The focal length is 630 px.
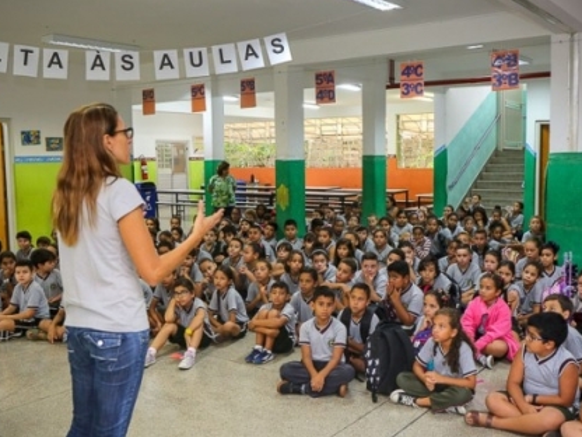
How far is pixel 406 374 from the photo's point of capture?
162 inches

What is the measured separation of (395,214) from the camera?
9894 mm

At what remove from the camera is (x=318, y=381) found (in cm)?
413

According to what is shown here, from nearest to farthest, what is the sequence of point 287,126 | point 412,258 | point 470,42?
point 412,258, point 470,42, point 287,126

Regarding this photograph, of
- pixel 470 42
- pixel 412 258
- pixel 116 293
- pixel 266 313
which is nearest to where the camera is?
pixel 116 293

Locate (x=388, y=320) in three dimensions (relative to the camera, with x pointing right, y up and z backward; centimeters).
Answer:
(78, -82, -509)

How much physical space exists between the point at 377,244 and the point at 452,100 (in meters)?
8.46

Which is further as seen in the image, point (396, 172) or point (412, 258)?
point (396, 172)

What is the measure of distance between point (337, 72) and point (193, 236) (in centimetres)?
989

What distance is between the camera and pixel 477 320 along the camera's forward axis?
491 centimetres

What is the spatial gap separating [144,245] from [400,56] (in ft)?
24.5

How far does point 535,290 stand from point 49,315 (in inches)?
174

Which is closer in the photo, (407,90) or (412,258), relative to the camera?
(412,258)

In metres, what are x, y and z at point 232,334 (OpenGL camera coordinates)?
(-0.51, -1.01, -5.54)

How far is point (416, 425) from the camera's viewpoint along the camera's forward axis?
3735 millimetres

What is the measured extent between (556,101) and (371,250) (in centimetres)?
270

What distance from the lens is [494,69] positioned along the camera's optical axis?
8.15 m

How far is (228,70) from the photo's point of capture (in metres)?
6.89

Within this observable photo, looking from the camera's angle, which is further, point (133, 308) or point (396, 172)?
point (396, 172)

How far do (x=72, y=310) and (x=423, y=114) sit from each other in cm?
1750

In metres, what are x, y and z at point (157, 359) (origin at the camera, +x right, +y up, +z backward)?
(-1.07, -1.13, -5.11)

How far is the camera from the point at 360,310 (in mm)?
4731

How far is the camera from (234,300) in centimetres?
565
